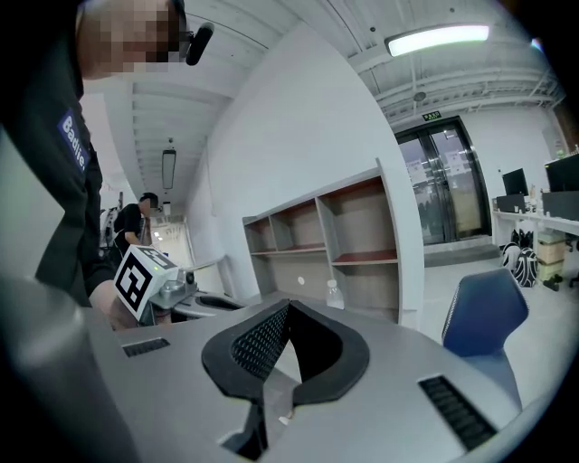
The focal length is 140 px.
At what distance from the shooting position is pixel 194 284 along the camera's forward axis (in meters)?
0.181

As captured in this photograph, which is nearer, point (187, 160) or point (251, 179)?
point (251, 179)

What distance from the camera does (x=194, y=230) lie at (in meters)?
2.752

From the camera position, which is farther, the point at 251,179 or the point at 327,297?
the point at 251,179

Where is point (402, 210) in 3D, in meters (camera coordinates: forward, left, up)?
(0.421, -0.411, 0.081)

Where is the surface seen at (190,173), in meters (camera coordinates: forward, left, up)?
(2.370, 2.109, 1.244)

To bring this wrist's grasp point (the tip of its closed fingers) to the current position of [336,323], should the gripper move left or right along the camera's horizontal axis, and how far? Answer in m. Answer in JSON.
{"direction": "right", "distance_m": 0.033}

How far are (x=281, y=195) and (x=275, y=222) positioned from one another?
0.181 meters

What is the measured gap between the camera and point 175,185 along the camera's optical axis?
254.7 centimetres

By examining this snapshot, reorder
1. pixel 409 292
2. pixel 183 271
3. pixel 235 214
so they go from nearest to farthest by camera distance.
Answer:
pixel 183 271
pixel 409 292
pixel 235 214

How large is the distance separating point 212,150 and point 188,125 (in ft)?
1.810

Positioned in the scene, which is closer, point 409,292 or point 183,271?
point 183,271

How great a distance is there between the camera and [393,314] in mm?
438

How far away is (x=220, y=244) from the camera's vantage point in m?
1.660

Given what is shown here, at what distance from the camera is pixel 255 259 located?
37.35 inches

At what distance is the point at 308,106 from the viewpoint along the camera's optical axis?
1.918 ft

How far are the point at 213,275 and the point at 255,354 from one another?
136.2cm

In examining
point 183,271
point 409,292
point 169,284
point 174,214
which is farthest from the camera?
point 174,214

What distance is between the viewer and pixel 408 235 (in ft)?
1.366

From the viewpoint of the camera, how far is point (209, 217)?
1.824 m

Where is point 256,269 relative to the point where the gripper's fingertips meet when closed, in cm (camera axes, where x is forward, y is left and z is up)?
(84.1, 23.9, -21.1)

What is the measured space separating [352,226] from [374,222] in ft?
0.319

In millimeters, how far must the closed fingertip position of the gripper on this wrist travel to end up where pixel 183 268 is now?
169

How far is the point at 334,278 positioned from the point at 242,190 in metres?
0.999

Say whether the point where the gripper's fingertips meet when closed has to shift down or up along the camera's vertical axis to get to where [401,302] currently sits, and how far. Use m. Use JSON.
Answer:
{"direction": "down", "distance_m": 0.181}

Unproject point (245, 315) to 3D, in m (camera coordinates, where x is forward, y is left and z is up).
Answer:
(0.074, 0.028, -0.051)

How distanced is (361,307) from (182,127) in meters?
2.688
